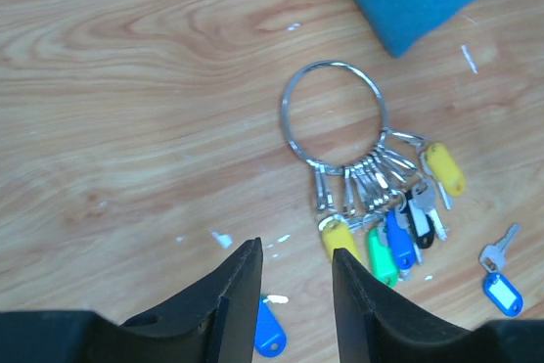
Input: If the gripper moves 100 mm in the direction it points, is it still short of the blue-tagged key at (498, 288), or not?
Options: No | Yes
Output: No
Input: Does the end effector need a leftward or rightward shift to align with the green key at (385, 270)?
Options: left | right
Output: right
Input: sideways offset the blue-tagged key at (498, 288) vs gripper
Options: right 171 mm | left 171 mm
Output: right 171 mm
